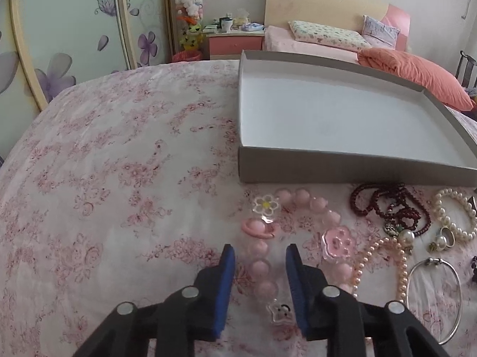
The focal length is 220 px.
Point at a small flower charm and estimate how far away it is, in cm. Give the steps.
Location: (266, 205)
Edge pixels: (256, 197), (275, 213)
Size in the image = √((275 − 256)² + (213 − 197)²) = 25 px
True size ≈ 1.8 cm
Depth = focal length × true size ÷ size in the image = 220 × 1.8 ÷ 25 = 15.8 cm
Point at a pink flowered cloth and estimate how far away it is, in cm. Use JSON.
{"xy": [119, 194], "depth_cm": 14.5}
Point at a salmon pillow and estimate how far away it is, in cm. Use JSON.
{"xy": [403, 64], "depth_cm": 80.3}
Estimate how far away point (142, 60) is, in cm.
114.7
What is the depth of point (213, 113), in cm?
20.7
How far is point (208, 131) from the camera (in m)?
0.190
